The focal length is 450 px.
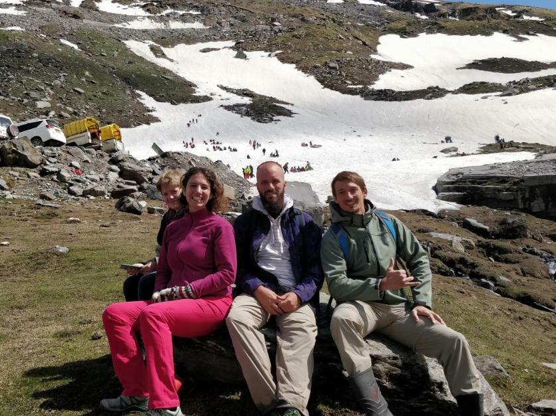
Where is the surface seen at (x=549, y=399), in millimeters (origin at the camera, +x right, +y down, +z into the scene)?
(3344, 2370, 5958)

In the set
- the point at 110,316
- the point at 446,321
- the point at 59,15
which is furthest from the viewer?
the point at 59,15

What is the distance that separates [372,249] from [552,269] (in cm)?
1532

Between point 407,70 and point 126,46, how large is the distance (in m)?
47.1

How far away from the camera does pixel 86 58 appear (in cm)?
5829

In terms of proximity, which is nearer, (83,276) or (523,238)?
(83,276)

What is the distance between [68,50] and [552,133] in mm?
59891

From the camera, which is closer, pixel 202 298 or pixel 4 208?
pixel 202 298

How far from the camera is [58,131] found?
2729 centimetres

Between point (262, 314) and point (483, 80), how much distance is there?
82.5m

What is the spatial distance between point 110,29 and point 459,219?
243ft

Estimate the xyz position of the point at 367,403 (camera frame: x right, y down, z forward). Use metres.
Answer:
(0.82, 1.80, 4.29)

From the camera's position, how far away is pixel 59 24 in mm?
70547

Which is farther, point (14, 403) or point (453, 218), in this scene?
point (453, 218)

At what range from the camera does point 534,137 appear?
49459 millimetres

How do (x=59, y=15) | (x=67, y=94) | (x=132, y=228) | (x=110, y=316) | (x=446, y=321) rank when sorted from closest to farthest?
(x=110, y=316) < (x=446, y=321) < (x=132, y=228) < (x=67, y=94) < (x=59, y=15)

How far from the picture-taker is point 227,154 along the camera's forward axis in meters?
40.2

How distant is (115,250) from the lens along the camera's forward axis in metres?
12.9

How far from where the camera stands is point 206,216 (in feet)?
16.2

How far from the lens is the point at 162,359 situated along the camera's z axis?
4179 millimetres

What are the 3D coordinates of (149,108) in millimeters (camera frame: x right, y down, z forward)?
(-15329, -11848, 52290)

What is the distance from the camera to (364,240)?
5.02 metres

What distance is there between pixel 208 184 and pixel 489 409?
11.8 feet
